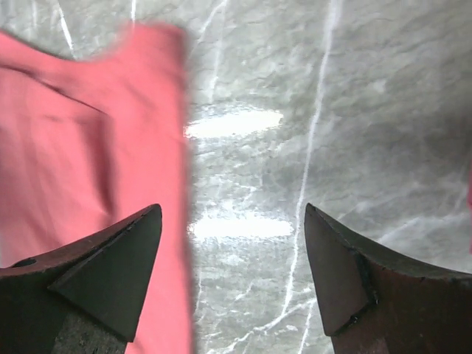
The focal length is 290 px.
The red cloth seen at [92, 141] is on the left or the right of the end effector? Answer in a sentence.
The answer is left.
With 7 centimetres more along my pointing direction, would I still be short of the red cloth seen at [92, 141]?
Yes.
